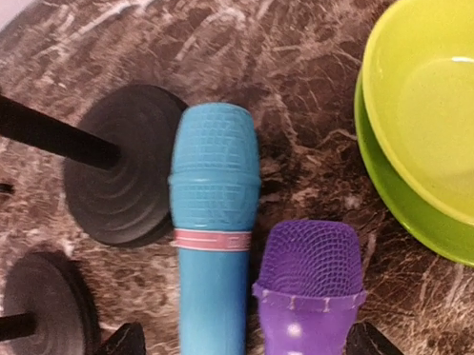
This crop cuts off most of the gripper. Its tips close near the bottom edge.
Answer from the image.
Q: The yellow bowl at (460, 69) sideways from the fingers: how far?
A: 113mm right
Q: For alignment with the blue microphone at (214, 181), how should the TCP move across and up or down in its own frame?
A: 14mm left, then 23mm up
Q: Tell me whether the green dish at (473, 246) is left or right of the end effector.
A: right
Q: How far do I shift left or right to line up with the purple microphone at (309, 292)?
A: 25mm right
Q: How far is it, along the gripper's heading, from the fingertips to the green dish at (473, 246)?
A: approx. 39mm
